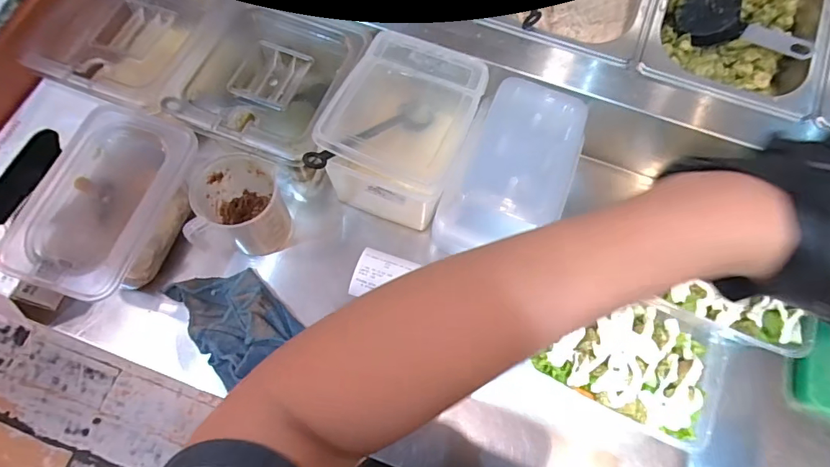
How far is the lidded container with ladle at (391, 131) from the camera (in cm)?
48.6
